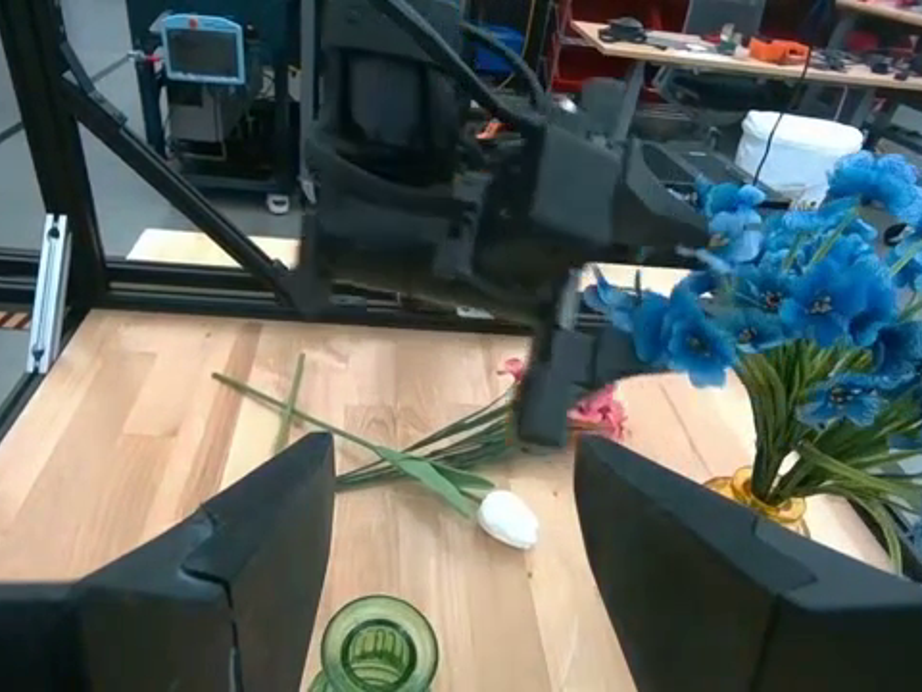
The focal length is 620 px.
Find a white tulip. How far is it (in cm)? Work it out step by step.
Pixel: (506, 516)
Edge pixels: (485, 496), (533, 545)
Apparent size = √((533 − 485)² + (545 − 496)²) = 69 px
Physical size ≈ 5.0 cm
Depth = focal length × physical size / apparent size = 620 × 5.0 / 69 = 44.9 cm
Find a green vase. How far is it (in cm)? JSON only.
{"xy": [379, 642], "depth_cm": 27.1}
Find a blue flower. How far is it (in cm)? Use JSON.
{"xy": [844, 396], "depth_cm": 27.5}
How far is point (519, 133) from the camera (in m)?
0.243
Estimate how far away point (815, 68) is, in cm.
289.7
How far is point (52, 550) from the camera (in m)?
0.430
